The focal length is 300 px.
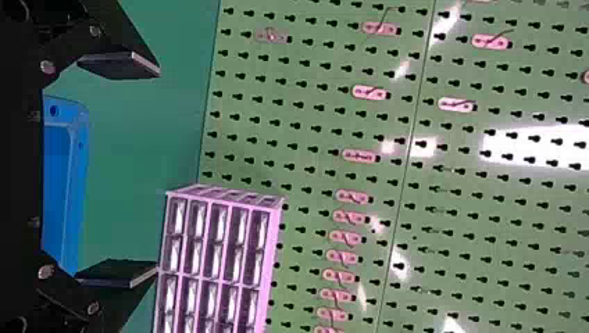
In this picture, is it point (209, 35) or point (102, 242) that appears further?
point (209, 35)

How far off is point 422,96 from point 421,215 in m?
0.280

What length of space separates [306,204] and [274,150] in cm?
15.2

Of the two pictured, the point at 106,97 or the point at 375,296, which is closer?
the point at 106,97

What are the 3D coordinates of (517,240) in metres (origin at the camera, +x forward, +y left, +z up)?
(0.695, -0.524, -0.169)

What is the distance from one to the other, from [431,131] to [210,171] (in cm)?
53.6

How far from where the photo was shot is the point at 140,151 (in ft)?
1.609

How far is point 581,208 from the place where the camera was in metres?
0.680

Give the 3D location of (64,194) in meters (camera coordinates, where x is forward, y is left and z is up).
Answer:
(0.225, 0.173, -0.020)

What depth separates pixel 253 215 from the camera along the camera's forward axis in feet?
1.949

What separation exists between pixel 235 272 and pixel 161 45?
1.435 feet

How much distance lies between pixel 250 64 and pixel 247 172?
26.0cm

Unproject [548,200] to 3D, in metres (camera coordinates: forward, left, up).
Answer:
(0.685, -0.586, -0.074)

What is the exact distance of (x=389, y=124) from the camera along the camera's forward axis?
0.701 meters

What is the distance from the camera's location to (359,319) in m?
0.737

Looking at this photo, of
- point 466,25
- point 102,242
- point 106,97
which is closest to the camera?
point 106,97

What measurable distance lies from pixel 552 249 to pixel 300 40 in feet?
2.536

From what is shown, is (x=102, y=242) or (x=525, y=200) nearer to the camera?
(x=102, y=242)

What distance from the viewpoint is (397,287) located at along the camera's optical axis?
735mm

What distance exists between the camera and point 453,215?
2.349 feet

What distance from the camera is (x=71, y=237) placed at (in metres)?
0.234

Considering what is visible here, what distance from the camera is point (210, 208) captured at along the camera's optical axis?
58.6 centimetres

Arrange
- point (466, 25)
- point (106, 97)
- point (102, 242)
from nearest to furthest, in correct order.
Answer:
point (106, 97)
point (102, 242)
point (466, 25)
